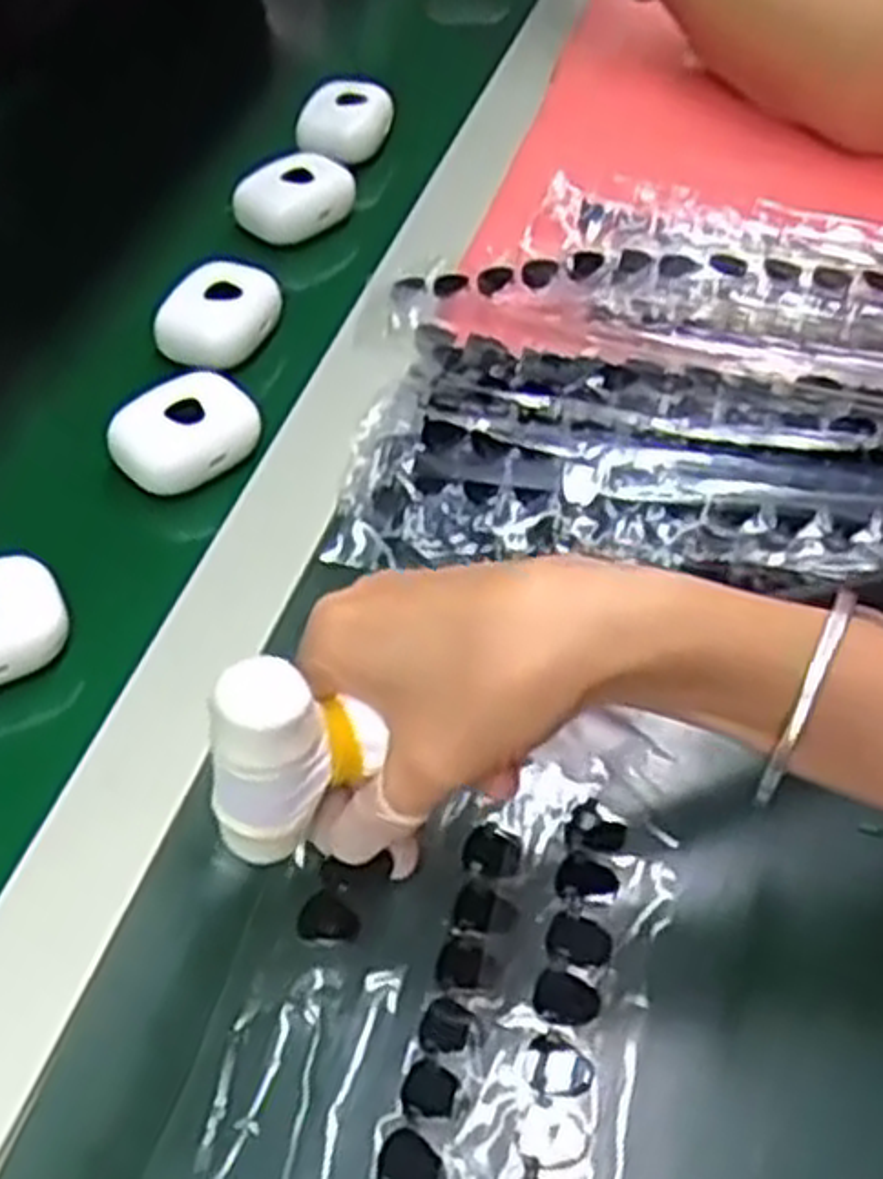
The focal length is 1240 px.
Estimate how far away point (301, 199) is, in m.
0.61
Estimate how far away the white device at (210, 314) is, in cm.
55.6
